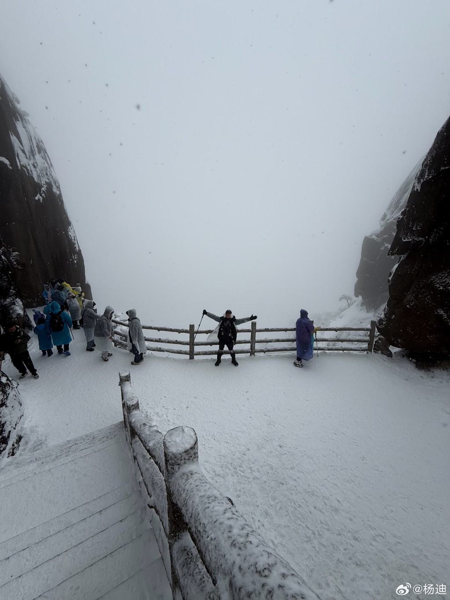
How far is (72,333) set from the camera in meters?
8.79

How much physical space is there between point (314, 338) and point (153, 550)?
6.46 metres

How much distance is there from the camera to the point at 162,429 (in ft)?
13.7

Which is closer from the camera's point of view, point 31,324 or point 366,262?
point 31,324

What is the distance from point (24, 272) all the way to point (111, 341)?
35.8ft

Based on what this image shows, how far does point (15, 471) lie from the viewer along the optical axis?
2.78 metres

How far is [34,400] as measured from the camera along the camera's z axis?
506 centimetres

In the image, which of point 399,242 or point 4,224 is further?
point 4,224

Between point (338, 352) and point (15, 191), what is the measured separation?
19.3 metres

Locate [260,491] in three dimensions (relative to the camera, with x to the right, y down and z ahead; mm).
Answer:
(504, 2695, 3148)

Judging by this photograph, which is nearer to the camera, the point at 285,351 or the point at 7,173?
the point at 285,351

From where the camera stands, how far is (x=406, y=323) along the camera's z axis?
6.55 meters

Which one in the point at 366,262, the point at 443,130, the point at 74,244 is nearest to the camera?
the point at 443,130

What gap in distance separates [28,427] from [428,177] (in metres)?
11.3

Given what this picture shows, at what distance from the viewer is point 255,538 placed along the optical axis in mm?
1016

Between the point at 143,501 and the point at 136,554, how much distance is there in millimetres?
497

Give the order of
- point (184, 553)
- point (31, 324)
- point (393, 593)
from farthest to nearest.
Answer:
point (31, 324), point (393, 593), point (184, 553)

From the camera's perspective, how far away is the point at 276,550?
249 cm

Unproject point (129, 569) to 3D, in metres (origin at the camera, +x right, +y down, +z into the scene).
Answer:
(-0.78, 2.21, 1.83)

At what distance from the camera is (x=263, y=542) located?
93 cm

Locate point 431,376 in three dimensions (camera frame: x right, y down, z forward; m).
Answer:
(5.65, 2.09, 6.12)

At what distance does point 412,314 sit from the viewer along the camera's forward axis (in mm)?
6430

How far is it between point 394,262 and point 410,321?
23.4 meters
